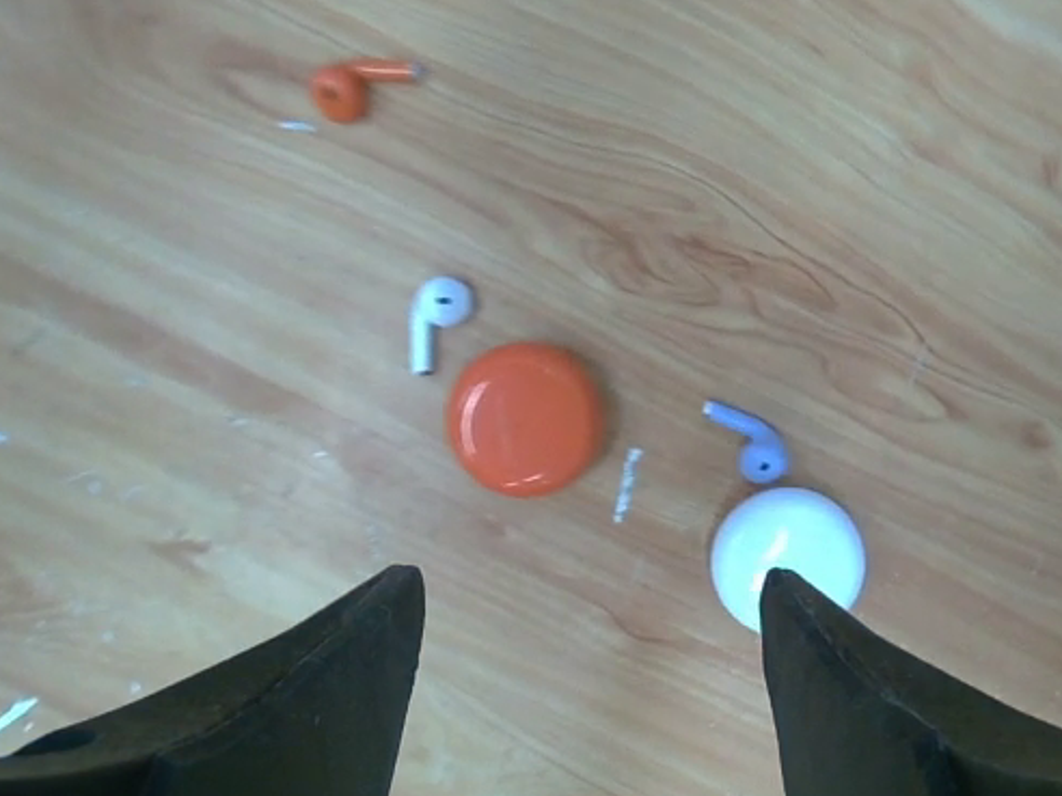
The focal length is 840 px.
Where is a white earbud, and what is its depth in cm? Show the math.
Location: (443, 303)
Endpoints: (410, 352), (458, 281)
Span in pixels = √((458 - 410)² + (352 - 281)²) = 86 px
Real span ≈ 2.8 cm
Depth = focal length · real span / span in pixels = 840 · 2.8 / 86 = 27.3 cm
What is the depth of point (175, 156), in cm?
26.8
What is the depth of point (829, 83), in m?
0.257
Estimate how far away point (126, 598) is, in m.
0.298
